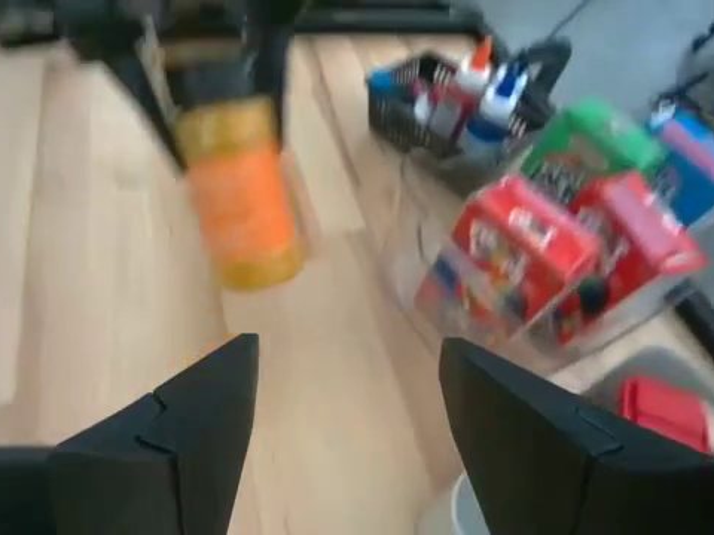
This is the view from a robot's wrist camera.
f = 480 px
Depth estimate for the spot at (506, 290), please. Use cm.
The camera is 31.6 cm from the spot at (506, 290).
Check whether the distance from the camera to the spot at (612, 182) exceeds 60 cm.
No
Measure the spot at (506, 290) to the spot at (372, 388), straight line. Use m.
The distance is about 0.114 m.
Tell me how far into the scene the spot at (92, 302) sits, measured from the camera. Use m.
Depth: 0.334 m.
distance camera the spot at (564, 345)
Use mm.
Looks like 374 mm.
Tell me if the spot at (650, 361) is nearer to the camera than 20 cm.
No
